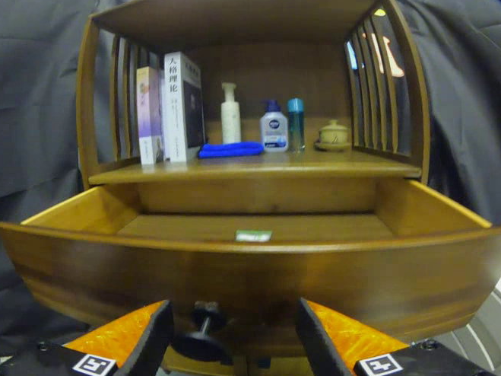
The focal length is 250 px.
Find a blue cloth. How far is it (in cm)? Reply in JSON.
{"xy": [231, 149], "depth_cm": 50.6}
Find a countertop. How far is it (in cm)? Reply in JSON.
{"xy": [264, 165], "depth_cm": 35.6}
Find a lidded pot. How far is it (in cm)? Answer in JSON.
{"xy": [333, 135], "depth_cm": 52.0}
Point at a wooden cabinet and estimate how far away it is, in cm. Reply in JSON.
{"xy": [249, 75], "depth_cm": 58.9}
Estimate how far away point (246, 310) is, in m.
0.15
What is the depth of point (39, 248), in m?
0.16
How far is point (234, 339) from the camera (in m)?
0.16
